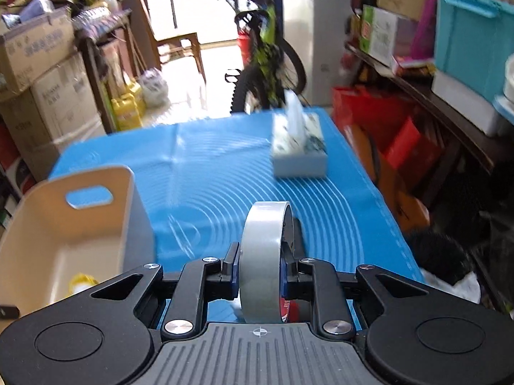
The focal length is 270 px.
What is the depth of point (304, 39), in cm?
142.5
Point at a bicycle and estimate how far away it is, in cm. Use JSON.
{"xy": [264, 80], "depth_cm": 90.2}
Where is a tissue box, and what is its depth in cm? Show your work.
Pixel: (292, 161)
Endpoints: (272, 145), (324, 145)
Span in pixels = 324 - 272 = 52 px
Physical span: about 8.7 cm
Distance = focal length * physical span / span in pixels = 270 * 8.7 / 52 = 45.2 cm
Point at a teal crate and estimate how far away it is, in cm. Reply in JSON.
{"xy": [465, 51], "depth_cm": 48.9}
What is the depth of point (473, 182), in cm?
64.6
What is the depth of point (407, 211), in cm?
70.7
